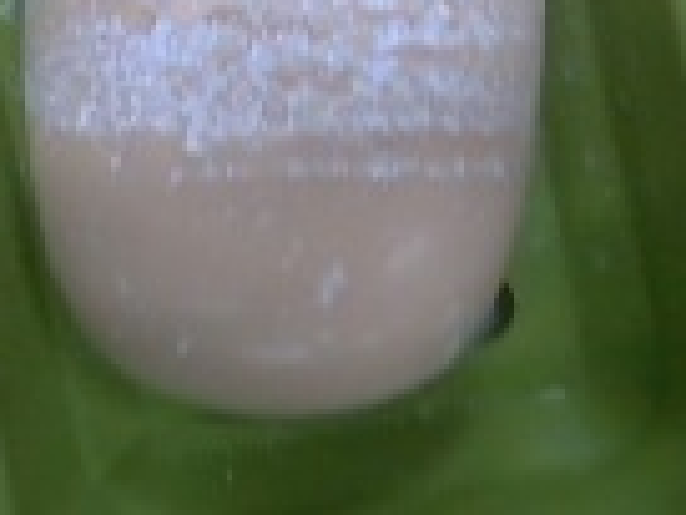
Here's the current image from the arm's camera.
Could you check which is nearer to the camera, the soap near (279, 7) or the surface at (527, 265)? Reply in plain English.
The soap near (279, 7) is the nearer one.
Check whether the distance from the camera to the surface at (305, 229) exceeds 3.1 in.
Yes
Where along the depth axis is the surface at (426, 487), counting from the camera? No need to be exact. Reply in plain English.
Roughly 6 in.
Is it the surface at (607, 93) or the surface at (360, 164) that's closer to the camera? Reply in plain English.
Closer: the surface at (360, 164)
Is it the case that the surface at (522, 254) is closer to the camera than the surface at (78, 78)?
No
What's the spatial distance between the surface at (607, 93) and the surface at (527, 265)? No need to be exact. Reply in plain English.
Around 1 in.
